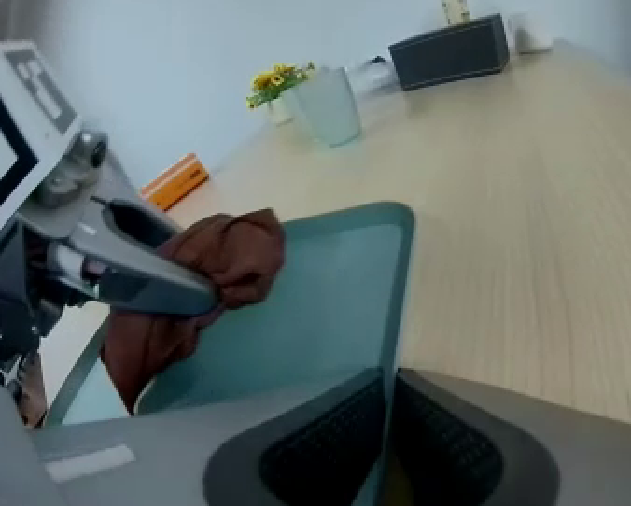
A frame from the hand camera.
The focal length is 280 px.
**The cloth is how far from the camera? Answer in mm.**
Roughly 195 millimeters.

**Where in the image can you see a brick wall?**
I don't see any brick wall in this image.

